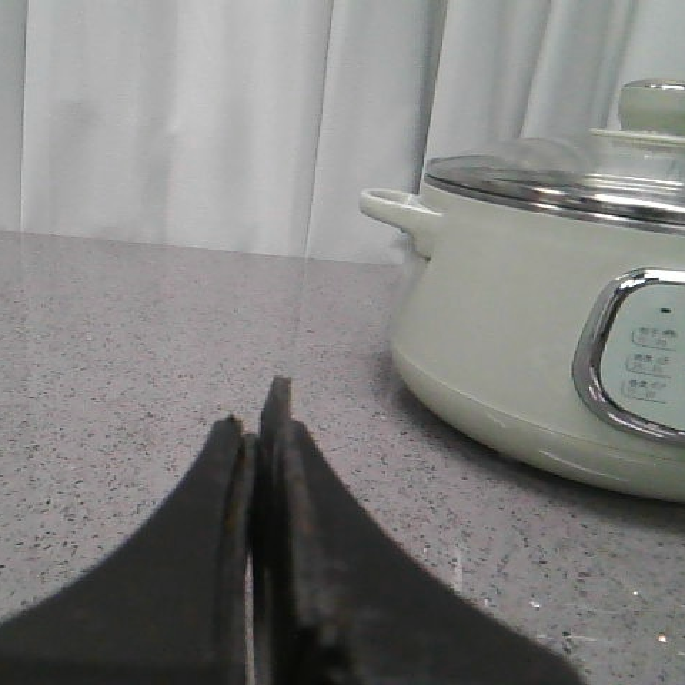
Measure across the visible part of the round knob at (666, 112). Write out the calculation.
True size ≈ 2.6 cm
Endpoints: (664, 132), (670, 80)
Size in pixels = sqrt((670 - 664)^2 + (132 - 80)^2) = 52 px
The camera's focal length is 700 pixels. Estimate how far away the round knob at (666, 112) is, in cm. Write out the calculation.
Distance = focal length * true size / size in pixels = 700 * 2.6 / 52 = 35.0 cm
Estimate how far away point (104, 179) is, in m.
0.754
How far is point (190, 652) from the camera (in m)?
0.055
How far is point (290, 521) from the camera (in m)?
0.086
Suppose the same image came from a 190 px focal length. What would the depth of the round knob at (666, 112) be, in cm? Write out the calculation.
Distance = focal length * true size / size in pixels = 190 * 2.6 / 52 = 9.5 cm
